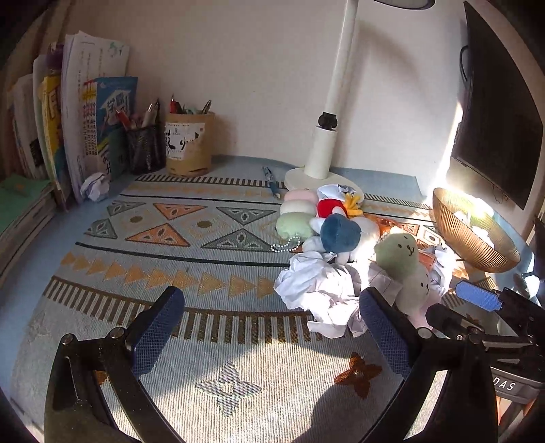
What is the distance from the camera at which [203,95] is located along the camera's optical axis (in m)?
0.358

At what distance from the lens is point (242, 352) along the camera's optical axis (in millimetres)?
137

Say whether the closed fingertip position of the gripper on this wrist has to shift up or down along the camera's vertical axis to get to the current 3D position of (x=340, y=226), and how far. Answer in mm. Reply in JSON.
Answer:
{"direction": "up", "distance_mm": 36}

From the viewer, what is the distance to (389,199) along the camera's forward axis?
425 millimetres

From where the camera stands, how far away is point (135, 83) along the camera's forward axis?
30.0 centimetres

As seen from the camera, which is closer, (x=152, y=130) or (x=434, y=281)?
(x=434, y=281)

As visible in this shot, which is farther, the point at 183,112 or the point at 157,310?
the point at 183,112

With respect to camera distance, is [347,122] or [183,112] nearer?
[183,112]

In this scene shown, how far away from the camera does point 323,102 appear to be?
38.2 centimetres

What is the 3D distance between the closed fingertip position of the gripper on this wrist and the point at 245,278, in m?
0.073

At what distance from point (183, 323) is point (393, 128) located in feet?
1.856

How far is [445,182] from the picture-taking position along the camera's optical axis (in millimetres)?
503

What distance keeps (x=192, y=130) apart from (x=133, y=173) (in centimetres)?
16.4

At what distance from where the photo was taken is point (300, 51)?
31.3cm

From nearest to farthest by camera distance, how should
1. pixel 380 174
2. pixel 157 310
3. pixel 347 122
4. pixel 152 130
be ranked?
1. pixel 157 310
2. pixel 152 130
3. pixel 347 122
4. pixel 380 174

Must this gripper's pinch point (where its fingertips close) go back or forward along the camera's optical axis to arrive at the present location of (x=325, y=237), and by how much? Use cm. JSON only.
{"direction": "forward", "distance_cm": 5.3}

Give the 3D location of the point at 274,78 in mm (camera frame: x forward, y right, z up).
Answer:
(350, 10, 304)

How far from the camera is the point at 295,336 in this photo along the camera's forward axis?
0.154m

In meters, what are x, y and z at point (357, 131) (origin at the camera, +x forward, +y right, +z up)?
(0.421, 0.204, 0.225)

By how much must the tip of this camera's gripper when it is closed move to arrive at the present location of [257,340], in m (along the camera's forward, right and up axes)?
(0.016, -0.010, -0.053)

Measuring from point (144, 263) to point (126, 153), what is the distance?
313 mm

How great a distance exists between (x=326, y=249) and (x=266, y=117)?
338 millimetres

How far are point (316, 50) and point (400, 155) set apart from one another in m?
0.339

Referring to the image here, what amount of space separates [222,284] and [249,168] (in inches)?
11.59

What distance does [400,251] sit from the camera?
148 mm

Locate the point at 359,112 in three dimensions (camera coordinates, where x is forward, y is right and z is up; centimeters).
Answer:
(39.5, 20.3, 26.1)

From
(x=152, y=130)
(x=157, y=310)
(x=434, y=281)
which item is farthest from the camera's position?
(x=152, y=130)
